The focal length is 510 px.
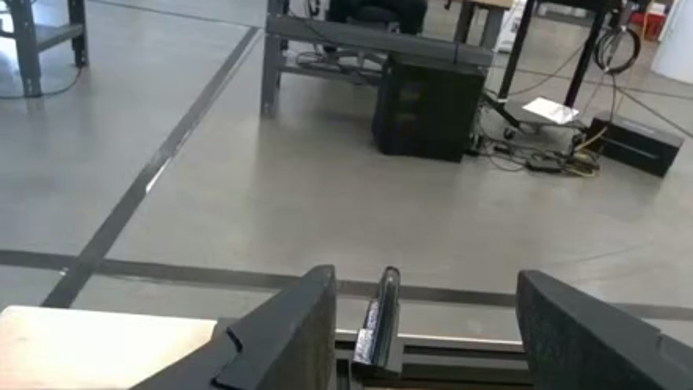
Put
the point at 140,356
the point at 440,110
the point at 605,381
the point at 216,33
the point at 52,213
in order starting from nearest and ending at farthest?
1. the point at 605,381
2. the point at 140,356
3. the point at 52,213
4. the point at 440,110
5. the point at 216,33

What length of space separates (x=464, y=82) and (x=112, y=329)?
5.994ft

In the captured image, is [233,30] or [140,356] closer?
[140,356]

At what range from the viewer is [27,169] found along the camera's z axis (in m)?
1.610

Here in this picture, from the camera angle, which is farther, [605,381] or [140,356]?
[140,356]

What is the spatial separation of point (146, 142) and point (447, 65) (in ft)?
3.785

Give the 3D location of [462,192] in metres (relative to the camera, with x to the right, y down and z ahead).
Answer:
(0.434, -0.009, 1.867)

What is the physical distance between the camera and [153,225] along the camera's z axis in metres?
1.438

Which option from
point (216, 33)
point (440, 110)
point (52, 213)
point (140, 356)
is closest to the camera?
point (140, 356)

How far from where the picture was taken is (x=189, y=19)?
3.298 metres

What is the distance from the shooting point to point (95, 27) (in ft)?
9.457

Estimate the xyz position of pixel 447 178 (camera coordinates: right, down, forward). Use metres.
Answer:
(0.390, -0.063, 1.942)

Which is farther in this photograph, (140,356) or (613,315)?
(140,356)

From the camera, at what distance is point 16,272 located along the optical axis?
1212mm

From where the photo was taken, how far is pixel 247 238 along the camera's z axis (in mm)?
1451

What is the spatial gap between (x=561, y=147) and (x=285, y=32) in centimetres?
134.9

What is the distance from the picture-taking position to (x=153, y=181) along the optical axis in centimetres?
163.6

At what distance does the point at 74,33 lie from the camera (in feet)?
7.193

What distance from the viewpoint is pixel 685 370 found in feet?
0.200

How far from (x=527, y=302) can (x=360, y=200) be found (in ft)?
5.301

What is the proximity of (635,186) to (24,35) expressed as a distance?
2480 millimetres

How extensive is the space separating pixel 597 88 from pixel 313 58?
6.282ft

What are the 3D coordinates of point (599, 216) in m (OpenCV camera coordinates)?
(0.948, 0.079, 1.838)
